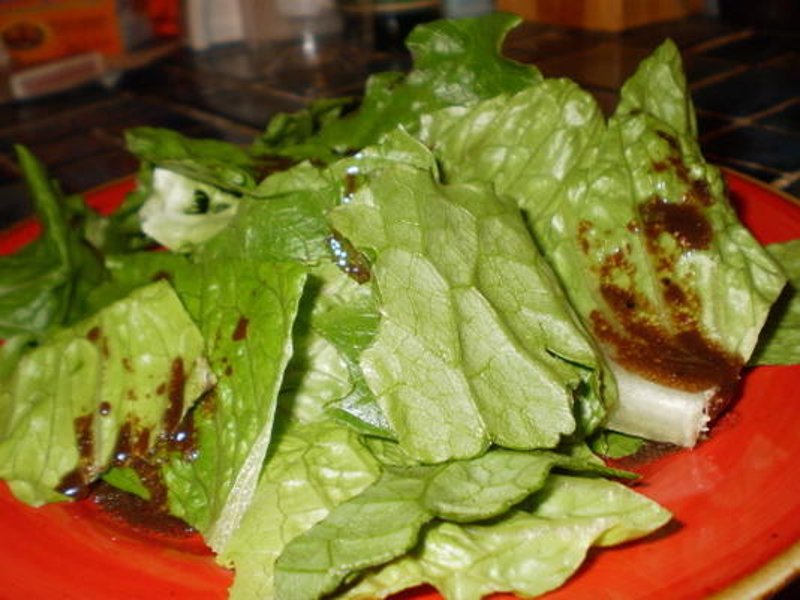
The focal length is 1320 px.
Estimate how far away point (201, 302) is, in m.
0.363
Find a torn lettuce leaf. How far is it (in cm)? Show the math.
Pixel: (626, 234)
Edges: (534, 90), (728, 390)
Span in pixels = √((728 - 534)² + (390 - 90)²) = 357 px
True span ≈ 9.9 cm
Depth = focal length × true span / span in pixels = 1320 × 9.9 / 357 = 36.6 cm
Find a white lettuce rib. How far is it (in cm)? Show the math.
Pixel: (658, 410)
Edges: (619, 398), (707, 423)
Span in pixels = √((707 - 619)² + (423 - 398)²) = 91 px
True span ≈ 2.4 cm
Depth = focal length × true span / span in pixels = 1320 × 2.4 / 91 = 34.8 cm
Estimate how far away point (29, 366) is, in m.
0.373
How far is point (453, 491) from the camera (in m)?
0.311
